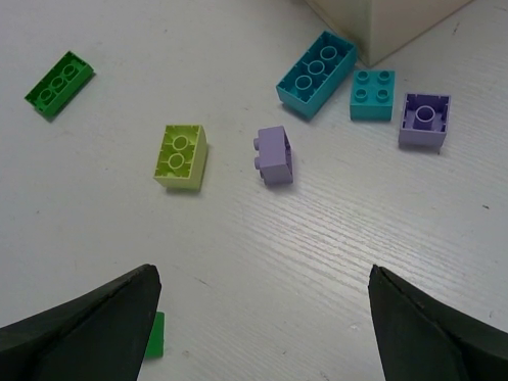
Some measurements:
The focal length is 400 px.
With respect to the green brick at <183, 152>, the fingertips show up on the right side of the frame.
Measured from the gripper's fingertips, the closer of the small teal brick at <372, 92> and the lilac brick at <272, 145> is the lilac brick.
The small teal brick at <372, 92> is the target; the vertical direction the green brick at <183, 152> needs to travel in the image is up.
